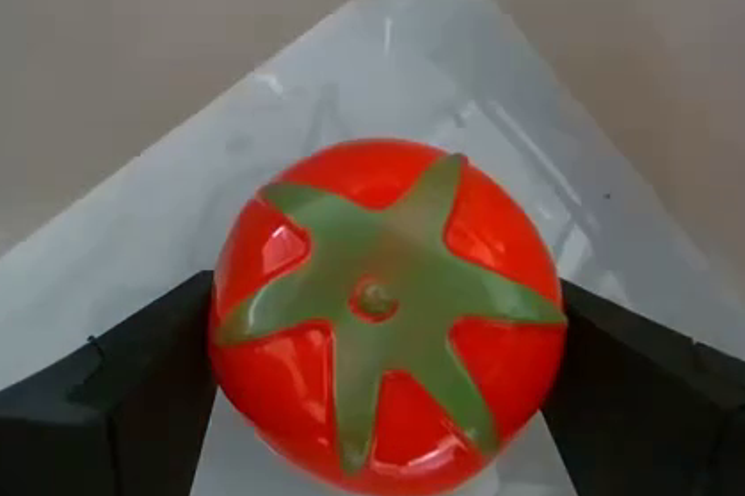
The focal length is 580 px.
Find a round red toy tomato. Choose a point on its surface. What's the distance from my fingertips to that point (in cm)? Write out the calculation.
Where the fingertips would meet: at (369, 294), depth ~ 10.9 cm
Round red toy tomato: at (388, 319), depth ~ 6.7 cm
Ahead = object depth - fingertip depth = 6.7 - 10.9 = -4.2 cm
Right of the fingertips ~ -0.2 cm
Down from the fingertips ~ -0.4 cm
Total distance = sqrt(ahead**2 + right**2 + down**2) = sqrt((-4.2)**2 + (-0.2)**2 + (-0.4)**2) = 4.2 cm
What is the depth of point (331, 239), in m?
0.070
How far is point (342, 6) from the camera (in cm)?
12.4
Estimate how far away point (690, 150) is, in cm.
9.7
